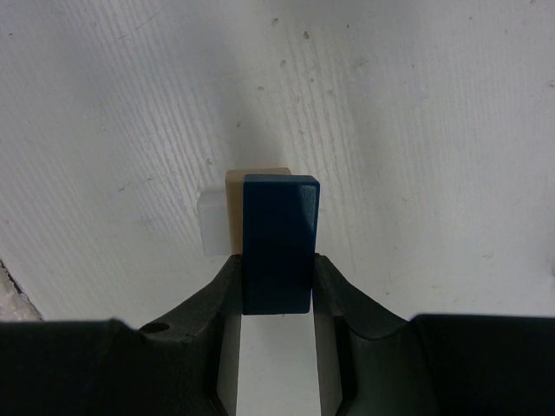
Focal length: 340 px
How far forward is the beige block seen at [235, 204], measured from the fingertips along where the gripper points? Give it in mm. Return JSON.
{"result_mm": 11}
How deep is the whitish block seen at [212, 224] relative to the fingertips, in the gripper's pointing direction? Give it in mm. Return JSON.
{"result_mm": 28}
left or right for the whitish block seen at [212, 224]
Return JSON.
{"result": "left"}
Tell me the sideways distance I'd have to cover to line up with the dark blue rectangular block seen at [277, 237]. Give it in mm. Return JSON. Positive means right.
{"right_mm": -1}
